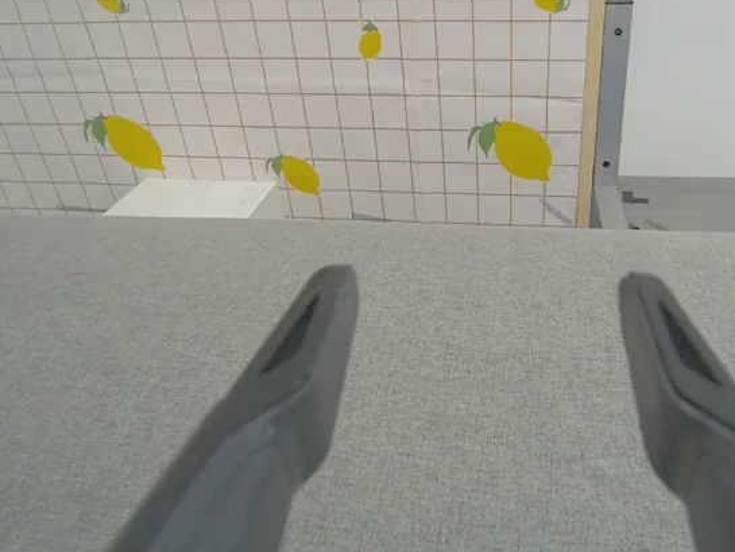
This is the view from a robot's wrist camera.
Prompt: What's the camera's distance to the spot at pixel [235, 491] (cm)?
Response: around 7.0 centimeters

Prompt: What's the camera's distance to the spot at pixel [378, 84] (cm)?
Response: around 88.6 centimeters

Prompt: What's the camera's distance to the spot at pixel [188, 242] (cm)?
Response: around 45.6 centimeters

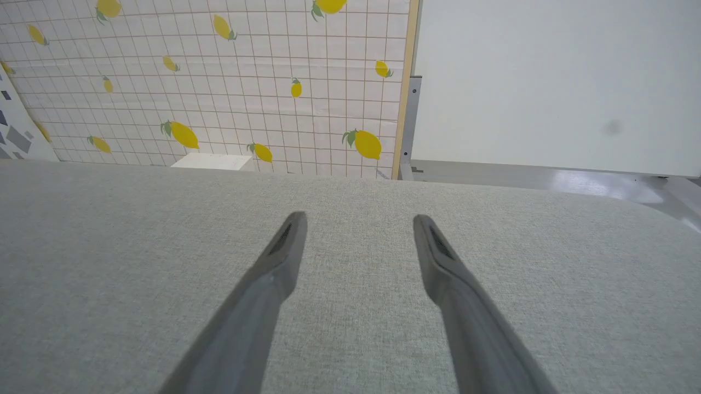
Prompt: What's the camera's distance to the lemon-patterned panel seen at [219, 82] (cm)?
Response: around 73.7 centimeters

Prompt: What's the camera's distance to the white box seen at [211, 160] (cm)?
Response: around 84.0 centimeters

Prompt: What's the camera's distance to the spot at pixel [411, 160] (cm)?
Response: around 98.6 centimeters

